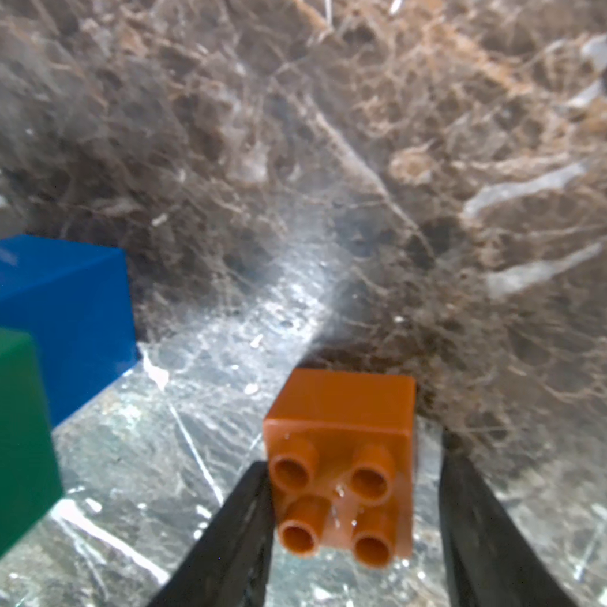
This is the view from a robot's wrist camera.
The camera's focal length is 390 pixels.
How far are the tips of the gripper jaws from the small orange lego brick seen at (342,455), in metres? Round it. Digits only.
0.02
